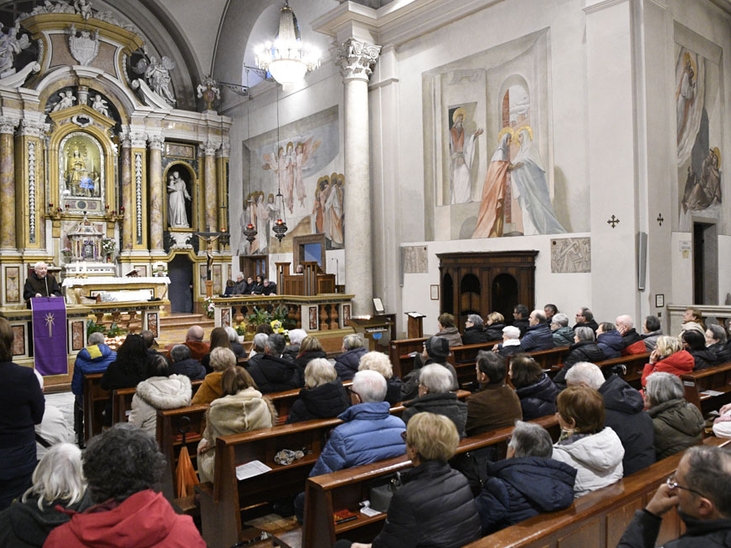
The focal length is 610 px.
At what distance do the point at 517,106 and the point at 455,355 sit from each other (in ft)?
17.6

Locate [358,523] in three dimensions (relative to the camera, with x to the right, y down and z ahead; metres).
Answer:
(-0.03, 1.25, 3.03)

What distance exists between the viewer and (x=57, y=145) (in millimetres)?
16725

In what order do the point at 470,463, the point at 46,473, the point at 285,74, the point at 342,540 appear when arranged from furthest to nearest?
1. the point at 285,74
2. the point at 470,463
3. the point at 342,540
4. the point at 46,473

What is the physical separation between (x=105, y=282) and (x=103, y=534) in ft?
46.0

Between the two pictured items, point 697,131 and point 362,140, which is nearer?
point 697,131

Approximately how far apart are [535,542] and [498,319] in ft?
22.3

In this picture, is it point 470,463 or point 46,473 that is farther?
point 470,463

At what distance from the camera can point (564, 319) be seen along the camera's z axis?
819cm

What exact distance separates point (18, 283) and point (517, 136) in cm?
1288

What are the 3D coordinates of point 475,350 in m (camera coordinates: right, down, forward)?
(1.49, 1.04, 8.19)

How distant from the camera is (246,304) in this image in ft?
43.3

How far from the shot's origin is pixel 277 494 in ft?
13.2

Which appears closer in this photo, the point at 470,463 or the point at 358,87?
the point at 470,463

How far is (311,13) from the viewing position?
16097mm

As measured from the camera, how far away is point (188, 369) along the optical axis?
19.1 ft

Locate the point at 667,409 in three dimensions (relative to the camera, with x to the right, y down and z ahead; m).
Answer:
(1.84, 0.83, 3.63)

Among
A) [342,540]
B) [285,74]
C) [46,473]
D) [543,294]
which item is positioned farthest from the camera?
[285,74]

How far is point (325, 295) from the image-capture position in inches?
500

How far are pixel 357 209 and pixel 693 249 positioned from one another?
6678mm

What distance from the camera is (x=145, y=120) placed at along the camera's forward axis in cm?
1800

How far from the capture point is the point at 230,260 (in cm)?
1922

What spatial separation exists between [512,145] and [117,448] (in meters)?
10.1
